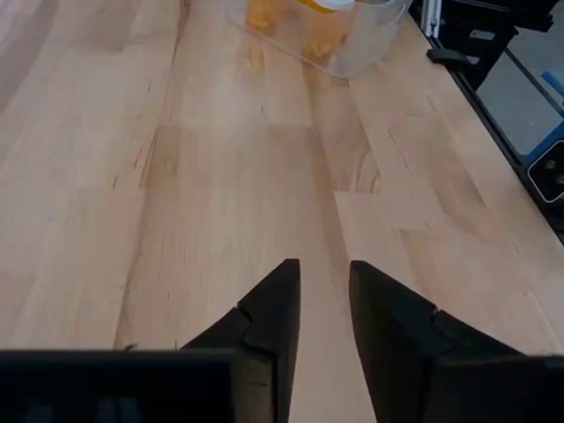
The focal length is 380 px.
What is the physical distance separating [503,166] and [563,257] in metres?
0.107

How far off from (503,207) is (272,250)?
0.719 feet

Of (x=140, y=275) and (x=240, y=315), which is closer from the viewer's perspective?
(x=240, y=315)

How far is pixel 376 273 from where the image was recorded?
9.5 centimetres

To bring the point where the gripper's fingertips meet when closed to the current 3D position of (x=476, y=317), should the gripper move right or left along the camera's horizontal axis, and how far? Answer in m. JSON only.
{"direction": "right", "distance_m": 0.117}

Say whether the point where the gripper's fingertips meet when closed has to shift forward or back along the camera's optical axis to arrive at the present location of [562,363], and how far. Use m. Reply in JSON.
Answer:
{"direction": "back", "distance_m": 0.075}

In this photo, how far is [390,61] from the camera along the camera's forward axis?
1.531ft

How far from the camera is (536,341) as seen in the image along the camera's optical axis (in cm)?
24.6

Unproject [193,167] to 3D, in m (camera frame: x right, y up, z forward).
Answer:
(-0.066, 0.033, 0.286)

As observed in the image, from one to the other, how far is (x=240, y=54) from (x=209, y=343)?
0.392 meters

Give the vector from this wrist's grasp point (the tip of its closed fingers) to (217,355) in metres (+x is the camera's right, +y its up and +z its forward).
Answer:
(-0.020, 0.006, -0.073)

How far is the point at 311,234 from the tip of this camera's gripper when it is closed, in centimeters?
15.8

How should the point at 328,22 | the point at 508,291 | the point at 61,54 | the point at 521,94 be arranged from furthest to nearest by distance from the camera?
the point at 521,94, the point at 328,22, the point at 61,54, the point at 508,291

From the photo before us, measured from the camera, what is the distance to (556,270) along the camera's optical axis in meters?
0.292

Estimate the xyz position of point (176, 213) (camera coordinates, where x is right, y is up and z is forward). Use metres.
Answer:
(-0.070, -0.001, 0.257)

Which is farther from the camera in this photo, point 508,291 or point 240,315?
point 508,291

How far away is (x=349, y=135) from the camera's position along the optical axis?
351 mm

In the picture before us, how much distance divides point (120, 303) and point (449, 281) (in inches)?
8.43

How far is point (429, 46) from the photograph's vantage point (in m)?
0.522

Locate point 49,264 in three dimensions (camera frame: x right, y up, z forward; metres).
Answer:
(-0.130, -0.030, 0.217)

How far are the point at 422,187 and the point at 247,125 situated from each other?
16.1 cm

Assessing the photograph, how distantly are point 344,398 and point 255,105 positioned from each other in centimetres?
25.6

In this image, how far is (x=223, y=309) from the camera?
21.9 centimetres

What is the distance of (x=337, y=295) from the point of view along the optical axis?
0.240 metres

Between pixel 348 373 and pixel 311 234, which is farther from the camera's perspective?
pixel 311 234

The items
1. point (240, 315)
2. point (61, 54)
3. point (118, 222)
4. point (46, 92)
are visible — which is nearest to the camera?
point (240, 315)

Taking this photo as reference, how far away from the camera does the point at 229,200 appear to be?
272 millimetres
